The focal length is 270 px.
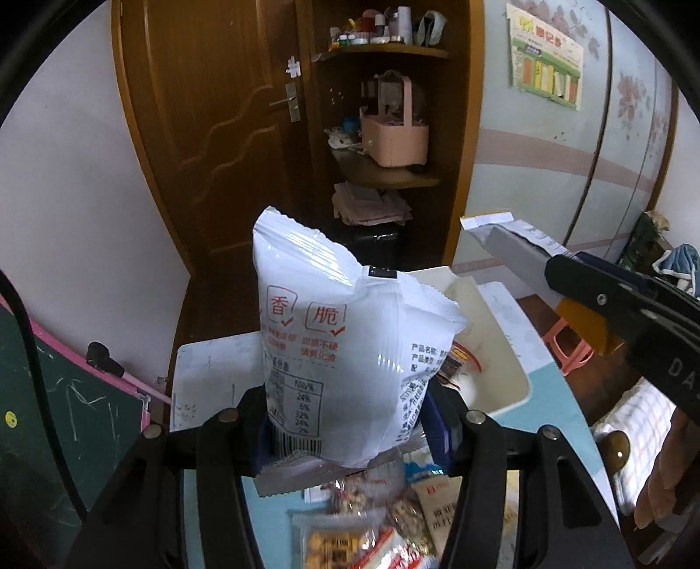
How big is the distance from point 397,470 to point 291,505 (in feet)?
0.484

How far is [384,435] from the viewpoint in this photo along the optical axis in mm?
72

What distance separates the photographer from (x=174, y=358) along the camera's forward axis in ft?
3.621

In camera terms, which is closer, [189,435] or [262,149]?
[189,435]

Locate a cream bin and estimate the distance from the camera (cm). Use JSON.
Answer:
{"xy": [503, 350], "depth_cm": 32.3}

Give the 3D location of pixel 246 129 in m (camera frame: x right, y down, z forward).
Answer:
(-0.462, -0.764, 0.991)

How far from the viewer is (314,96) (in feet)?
3.079

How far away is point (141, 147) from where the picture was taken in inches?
33.57

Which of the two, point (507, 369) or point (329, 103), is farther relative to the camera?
point (329, 103)

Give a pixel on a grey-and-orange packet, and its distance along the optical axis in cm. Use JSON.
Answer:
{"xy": [512, 245], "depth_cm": 13.2}

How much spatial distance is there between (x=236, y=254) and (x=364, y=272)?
5.064 feet

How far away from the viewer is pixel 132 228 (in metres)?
0.882

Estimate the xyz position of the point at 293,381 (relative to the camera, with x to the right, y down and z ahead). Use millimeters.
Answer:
(-15, 23, 69)

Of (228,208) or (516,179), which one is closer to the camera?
(516,179)

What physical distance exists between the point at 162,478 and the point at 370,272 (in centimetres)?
9.0

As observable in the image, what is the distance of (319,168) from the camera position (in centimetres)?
120.3

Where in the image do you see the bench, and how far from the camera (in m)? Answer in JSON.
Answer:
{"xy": [565, 394], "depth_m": 0.324}

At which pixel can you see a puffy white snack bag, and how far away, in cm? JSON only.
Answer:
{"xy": [346, 342], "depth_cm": 7.0}

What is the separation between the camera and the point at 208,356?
0.427 m

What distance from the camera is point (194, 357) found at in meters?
0.425

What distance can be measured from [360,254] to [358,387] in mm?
1111
